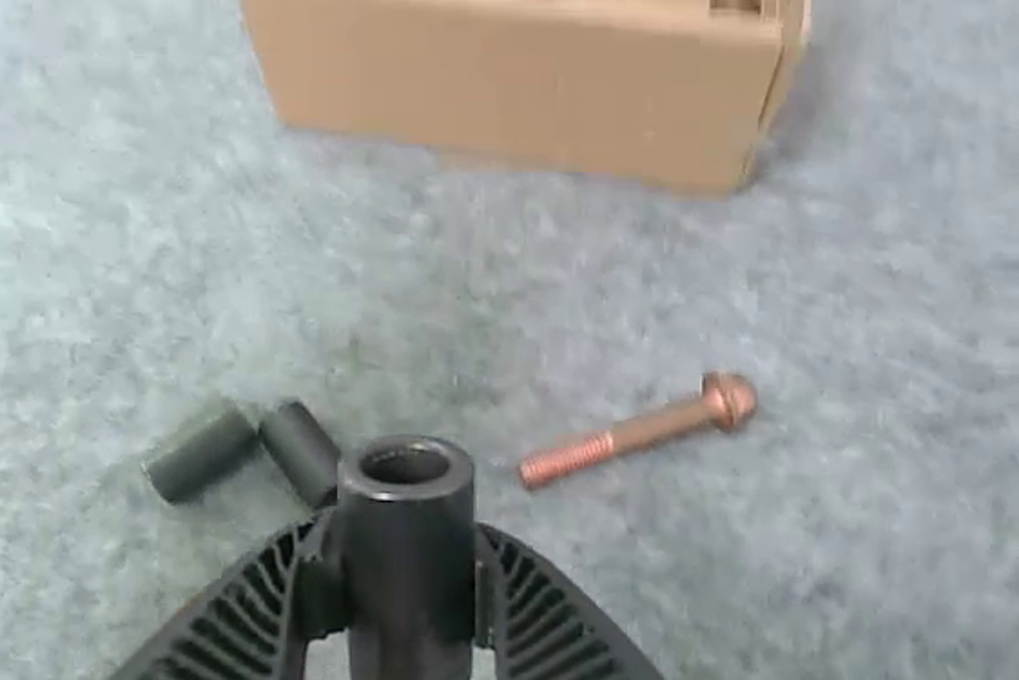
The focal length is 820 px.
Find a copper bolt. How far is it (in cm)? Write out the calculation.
Location: (726, 403)
Edges: (525, 459), (754, 392)
Apparent size = √((754 − 525)² + (459 − 392)²) = 239 px
Actual size ≈ 7.3 cm
Distance = focal length × actual size / apparent size = 820 × 7.3 / 239 = 25.0 cm
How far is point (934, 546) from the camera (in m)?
0.239
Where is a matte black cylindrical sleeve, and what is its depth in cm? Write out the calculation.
Location: (296, 439)
Edges: (281, 471), (329, 437)
Apparent size = √((329 − 281)² + (471 − 437)²) = 59 px
Actual size ≈ 1.8 cm
Distance = focal length × actual size / apparent size = 820 × 1.8 / 59 = 25.0 cm
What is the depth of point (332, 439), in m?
0.269
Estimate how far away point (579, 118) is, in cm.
29.1
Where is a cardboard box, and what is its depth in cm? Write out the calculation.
Location: (613, 73)
Edges: (267, 81), (789, 81)
Apparent size = 789 − 267 = 522 px
Actual size ≈ 18.9 cm
Distance = focal length × actual size / apparent size = 820 × 18.9 / 522 = 29.7 cm
